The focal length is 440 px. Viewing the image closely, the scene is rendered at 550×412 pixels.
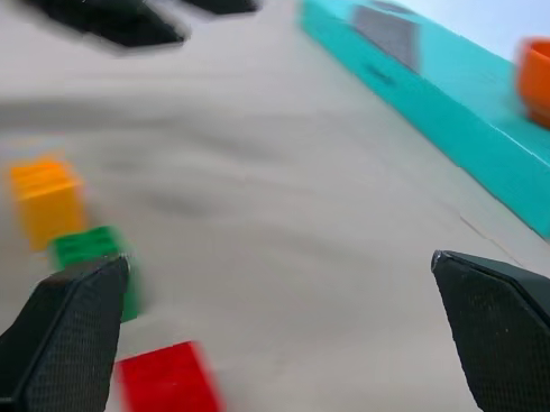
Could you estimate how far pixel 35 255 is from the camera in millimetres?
224

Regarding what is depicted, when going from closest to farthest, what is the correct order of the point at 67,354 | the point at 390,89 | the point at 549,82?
the point at 67,354
the point at 549,82
the point at 390,89

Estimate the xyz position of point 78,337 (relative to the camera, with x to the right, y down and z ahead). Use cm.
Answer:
(-3.2, 2.1, 6.9)

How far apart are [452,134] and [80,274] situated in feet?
1.207

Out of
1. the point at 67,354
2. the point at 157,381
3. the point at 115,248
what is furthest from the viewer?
the point at 115,248

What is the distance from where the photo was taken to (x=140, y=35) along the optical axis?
0.653 feet

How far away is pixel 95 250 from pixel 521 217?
296 mm

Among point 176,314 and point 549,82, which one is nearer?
point 176,314

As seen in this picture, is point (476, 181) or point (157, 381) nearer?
point (157, 381)

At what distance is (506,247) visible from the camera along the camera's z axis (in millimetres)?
306

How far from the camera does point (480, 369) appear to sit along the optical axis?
85 mm

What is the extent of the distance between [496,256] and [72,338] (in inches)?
11.33

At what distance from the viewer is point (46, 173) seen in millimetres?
209

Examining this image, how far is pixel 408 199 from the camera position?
1.088ft

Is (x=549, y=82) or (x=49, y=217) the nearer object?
(x=49, y=217)

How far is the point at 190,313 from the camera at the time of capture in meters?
0.210

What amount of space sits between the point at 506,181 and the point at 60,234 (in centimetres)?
31.2

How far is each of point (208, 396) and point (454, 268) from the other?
9.2 centimetres

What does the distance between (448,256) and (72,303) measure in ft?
0.252

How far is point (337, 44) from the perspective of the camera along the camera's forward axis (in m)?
0.526

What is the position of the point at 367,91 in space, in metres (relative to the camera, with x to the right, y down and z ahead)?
(0.098, -0.123, 0.487)

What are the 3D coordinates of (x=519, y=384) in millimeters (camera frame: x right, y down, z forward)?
(40, 29, 74)

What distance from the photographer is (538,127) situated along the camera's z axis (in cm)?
36.2
